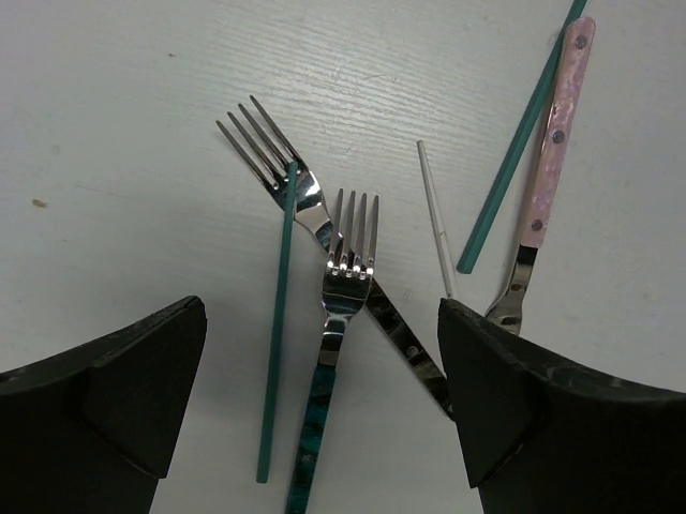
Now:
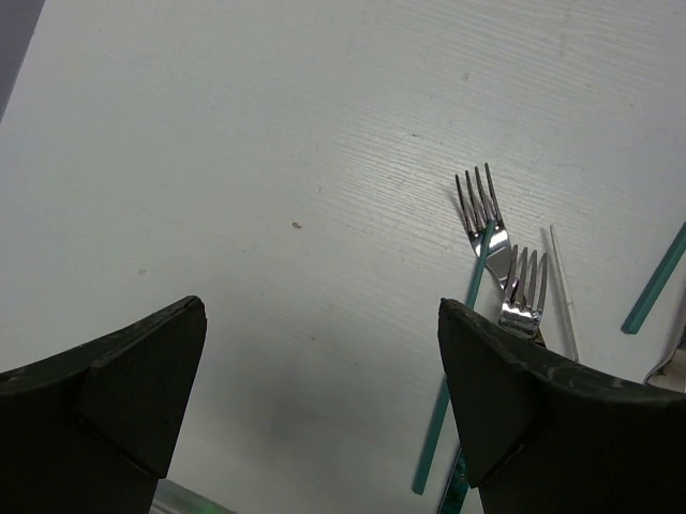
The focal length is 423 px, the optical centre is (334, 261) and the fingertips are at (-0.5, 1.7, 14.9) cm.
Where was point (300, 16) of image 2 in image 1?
out of view
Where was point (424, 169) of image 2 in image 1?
[195, 103]
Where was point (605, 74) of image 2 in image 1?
out of view
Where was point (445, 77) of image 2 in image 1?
out of view
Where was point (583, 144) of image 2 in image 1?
[393, 44]
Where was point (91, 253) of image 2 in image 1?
out of view
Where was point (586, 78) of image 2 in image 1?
out of view
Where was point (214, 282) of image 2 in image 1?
out of view
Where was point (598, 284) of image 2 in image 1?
[427, 221]
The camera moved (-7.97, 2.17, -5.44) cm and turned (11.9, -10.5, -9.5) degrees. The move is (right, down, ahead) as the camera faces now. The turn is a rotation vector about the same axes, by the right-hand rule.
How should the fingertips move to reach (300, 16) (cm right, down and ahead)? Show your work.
In image 1: out of view, so can't triangulate
Depth by eye: about 29.6 cm
Right of the camera: about -2.4 cm
Down from the camera: about -17.3 cm
From the fingertips = (right, down, depth) - fingertips = (-2.4, -17.3, 29.6) - (-0.5, 1.7, 14.9) = (-1.9, -19.0, 14.7) cm
Between the fingers? no
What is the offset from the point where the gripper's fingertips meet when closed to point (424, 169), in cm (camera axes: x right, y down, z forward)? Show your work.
In image 1: (195, 103)
Lens distortion: small
Corrected for the turn = (195, 103) rotated by (-11.9, 10.5, 9.5) degrees = (300, 188)
Shift in x = 300 - 424 = -124 px
Pixels from centre = 300 - 334 = -34 px
Depth = (focal length * move right - pixels from centre * move ahead) / shift = (423 * (-7.97) - (-34) * (-5.44)) / (-124) = (-3371.31 - 184.96) / (-124) = -3556.27 / (-124) = 28.7 cm
Right of the camera = (x - centre x) * depth / focal length = (424 - 334) * 28.7 / 423 = 6.1 cm
Down from the camera = (y - centre y) * depth / focal length = (169 - 261) * 28.7 / 423 = -6.2 cm
From the fingertips = (right, down, depth) - fingertips = (6.1, -6.2, 28.7) - (-0.5, 1.7, 14.9) = (6.6, -7.9, 13.8) cm
Between the fingers? no
